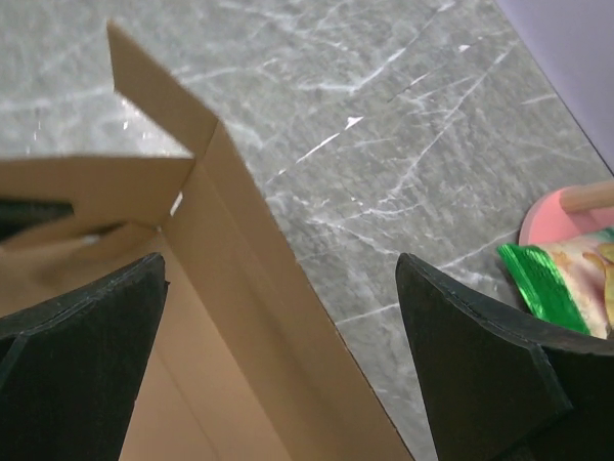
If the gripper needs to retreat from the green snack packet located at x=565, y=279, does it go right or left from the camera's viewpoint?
left
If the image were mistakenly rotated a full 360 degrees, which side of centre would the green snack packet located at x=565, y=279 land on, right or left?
right
